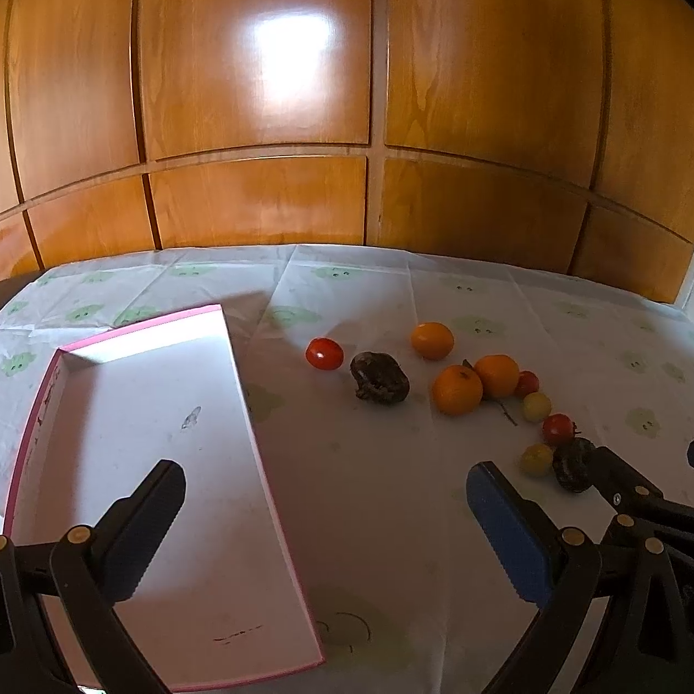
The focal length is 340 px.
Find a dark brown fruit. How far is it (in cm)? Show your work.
Position in the image: (381, 379)
Edge pixels: (374, 352), (386, 404)
Span in the image = √((386 - 374)² + (404 - 352)²) = 53 px
Actual span ≈ 4.0 cm
Distance = focal length × actual span / span in the image = 340 × 4.0 / 53 = 25.7 cm
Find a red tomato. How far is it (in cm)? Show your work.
Position in the image: (323, 352)
Edge pixels: (305, 353), (343, 353)
Span in the image = 343 - 305 = 38 px
Actual span ≈ 3.1 cm
Distance = focal length × actual span / span in the image = 340 × 3.1 / 38 = 27.7 cm
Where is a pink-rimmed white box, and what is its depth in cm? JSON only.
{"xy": [216, 613], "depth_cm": 13.3}
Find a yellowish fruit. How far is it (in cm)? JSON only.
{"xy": [536, 459], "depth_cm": 19.3}
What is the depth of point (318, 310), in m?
0.351
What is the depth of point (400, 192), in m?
0.450
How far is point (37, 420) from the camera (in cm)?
20.0
